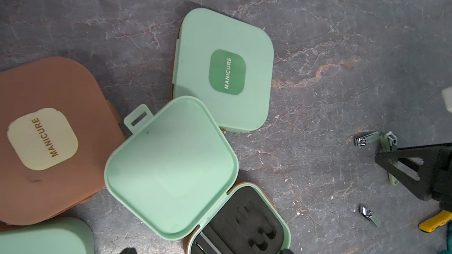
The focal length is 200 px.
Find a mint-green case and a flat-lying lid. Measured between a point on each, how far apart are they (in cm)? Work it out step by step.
Mint-green case: pixel (224, 58), depth ≈ 19.9 cm
Flat-lying lid: pixel (173, 170), depth ≈ 18.3 cm
Difference across the image ≈ 11.5 cm
Depth difference = 19.9 − 18.3 = 1.6 cm
Total distance = √(difference across the image² + depth difference²) = √(11.5² + 1.6²) = 11.6 cm
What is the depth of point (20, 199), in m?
0.147
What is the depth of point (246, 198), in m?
0.228
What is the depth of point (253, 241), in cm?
23.6
